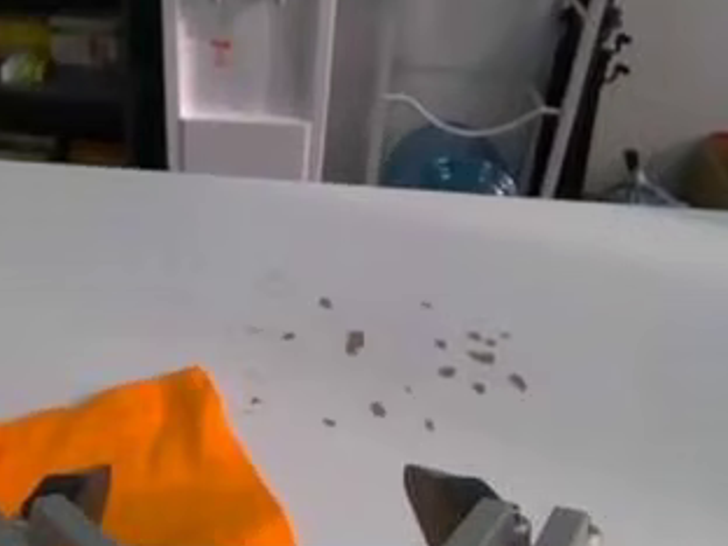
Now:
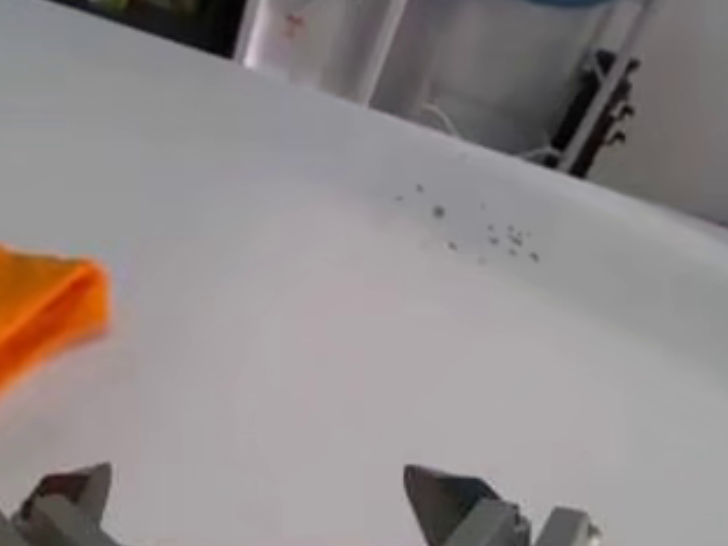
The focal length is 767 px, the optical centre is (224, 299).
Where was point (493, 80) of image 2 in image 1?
[463, 45]
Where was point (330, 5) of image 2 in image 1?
[254, 18]
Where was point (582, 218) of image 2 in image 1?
[589, 275]
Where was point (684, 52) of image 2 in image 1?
out of view
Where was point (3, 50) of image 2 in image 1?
out of view
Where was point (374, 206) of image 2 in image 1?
[254, 368]
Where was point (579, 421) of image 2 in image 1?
out of view
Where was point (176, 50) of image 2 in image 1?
out of view
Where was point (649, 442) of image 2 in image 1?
out of view
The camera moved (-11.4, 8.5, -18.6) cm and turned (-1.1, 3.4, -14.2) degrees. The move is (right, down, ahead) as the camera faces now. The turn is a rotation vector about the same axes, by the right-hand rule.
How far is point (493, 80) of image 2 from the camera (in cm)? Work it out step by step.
In image 1: (463, 45)
Lens distortion: small
Corrected for the turn = (463, 45) rotated by (1.1, -3.4, 14.2) degrees = (471, 94)
Shift in x = 471 - 493 = -22 px
Pixels from centre = 471 - 224 = 247 px
Depth = (focal length * move right - pixels from centre * move ahead) / shift = (767 * (-11.4) - 247 * (-18.6)) / (-22) = (-8743.8 - (-4594.2)) / (-22) = -4149.6 / (-22) = 188.6 cm
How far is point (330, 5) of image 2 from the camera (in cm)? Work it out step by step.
In image 1: (254, 18)
Lens distortion: small
Corrected for the turn = (254, 18) rotated by (1.1, -3.4, 14.2) degrees = (279, 13)
Shift in x = 279 - 330 = -51 px
Pixels from centre = 279 - 224 = 55 px
Depth = (focal length * move right - pixels from centre * move ahead) / shift = (767 * (-11.4) - 55 * (-18.6)) / (-51) = (-8743.8 - (-1023)) / (-51) = -7720.8 / (-51) = 151.4 cm
